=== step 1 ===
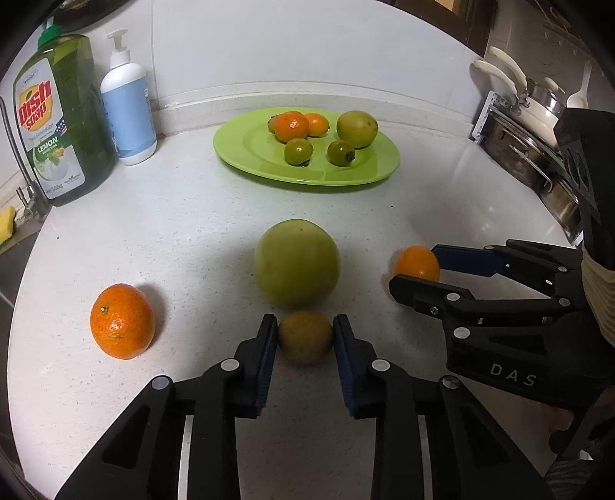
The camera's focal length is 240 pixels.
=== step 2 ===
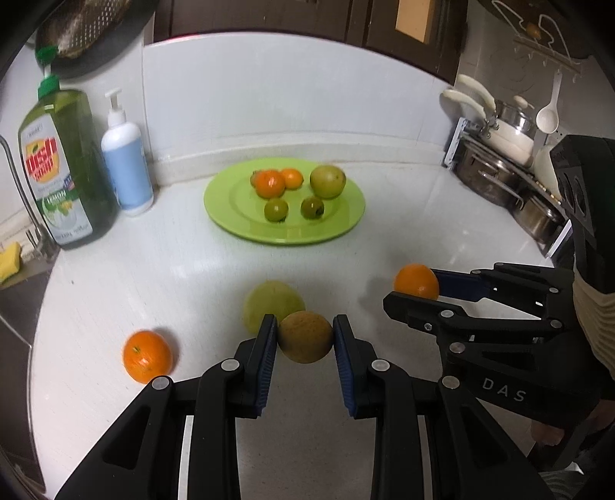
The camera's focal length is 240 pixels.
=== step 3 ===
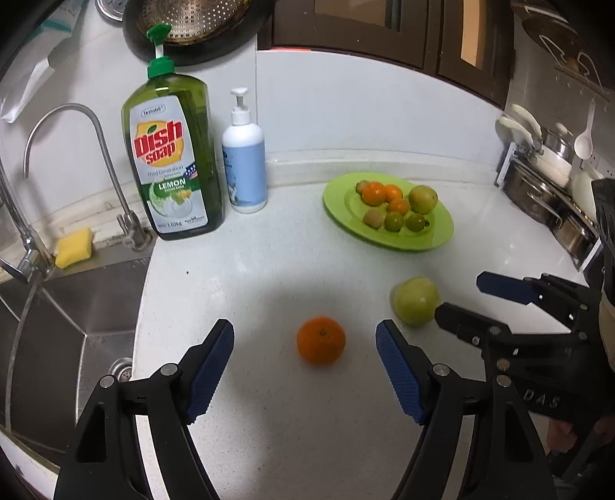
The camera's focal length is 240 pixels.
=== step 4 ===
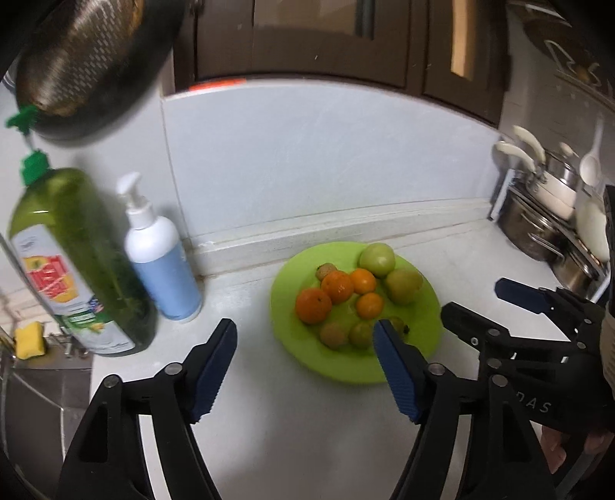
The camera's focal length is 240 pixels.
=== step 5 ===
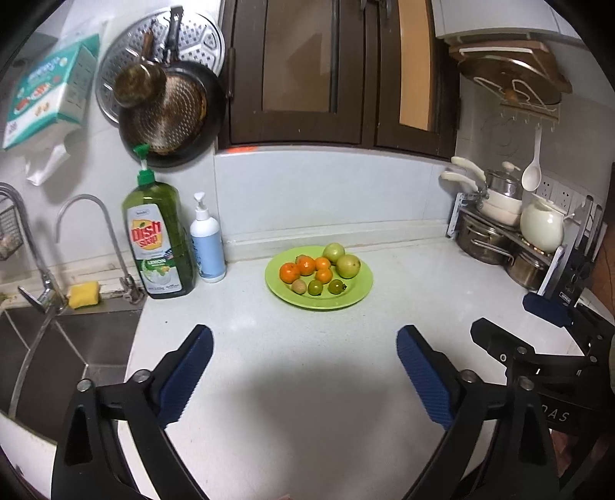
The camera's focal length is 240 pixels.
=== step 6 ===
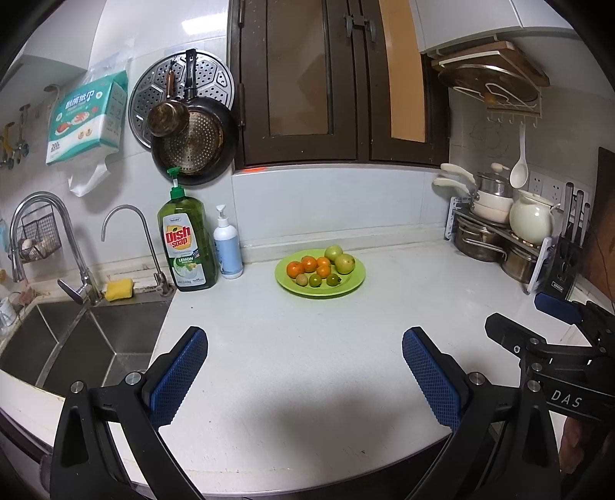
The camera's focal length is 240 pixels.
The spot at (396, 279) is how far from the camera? 558 mm
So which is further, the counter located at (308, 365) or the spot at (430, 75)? The spot at (430, 75)
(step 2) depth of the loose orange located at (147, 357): 127 mm
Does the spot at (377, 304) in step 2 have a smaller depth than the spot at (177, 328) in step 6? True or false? True
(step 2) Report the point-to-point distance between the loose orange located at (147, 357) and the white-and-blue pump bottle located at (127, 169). 241 mm
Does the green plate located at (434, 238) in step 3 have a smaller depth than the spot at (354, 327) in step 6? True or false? True
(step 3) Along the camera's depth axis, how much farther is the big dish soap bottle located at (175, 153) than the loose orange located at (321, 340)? 42 mm
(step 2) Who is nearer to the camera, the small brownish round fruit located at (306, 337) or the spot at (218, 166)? The small brownish round fruit located at (306, 337)
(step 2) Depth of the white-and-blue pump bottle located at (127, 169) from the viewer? 224 mm
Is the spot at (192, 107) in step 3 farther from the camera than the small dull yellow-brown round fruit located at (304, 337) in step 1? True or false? True
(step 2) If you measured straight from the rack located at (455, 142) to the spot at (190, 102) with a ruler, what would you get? 639 mm
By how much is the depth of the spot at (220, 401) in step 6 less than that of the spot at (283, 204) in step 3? 92 mm
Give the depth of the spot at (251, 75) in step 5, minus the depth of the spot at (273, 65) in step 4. 169 mm
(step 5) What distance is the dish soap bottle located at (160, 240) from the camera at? 354 mm
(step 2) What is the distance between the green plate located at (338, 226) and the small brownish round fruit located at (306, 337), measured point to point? 187 mm
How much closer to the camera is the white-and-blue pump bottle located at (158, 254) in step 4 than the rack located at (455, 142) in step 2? 303 mm
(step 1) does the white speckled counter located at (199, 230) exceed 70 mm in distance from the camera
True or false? True
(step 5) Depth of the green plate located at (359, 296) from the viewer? 423 mm
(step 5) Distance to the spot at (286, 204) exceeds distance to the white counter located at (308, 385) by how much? 247 mm
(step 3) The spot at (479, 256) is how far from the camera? 306 mm
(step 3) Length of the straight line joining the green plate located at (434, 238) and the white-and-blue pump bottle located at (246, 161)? 286 mm
